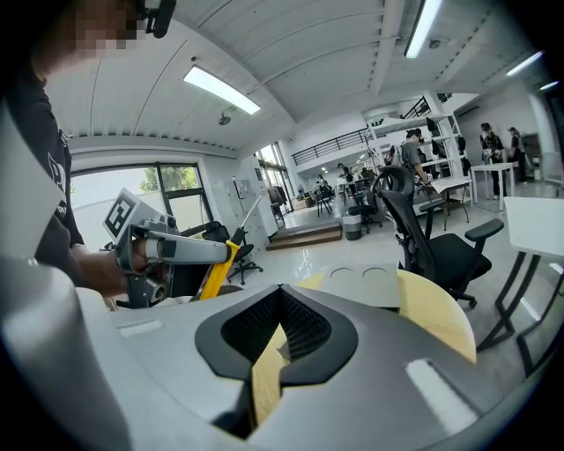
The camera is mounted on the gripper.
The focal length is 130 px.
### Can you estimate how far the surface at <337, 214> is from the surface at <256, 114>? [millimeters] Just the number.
3179

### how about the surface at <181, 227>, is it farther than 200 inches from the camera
No

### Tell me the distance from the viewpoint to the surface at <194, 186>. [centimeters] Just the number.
272.9

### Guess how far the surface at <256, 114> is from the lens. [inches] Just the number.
86.9

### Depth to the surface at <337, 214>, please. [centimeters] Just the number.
360.1

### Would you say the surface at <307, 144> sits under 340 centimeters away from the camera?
No

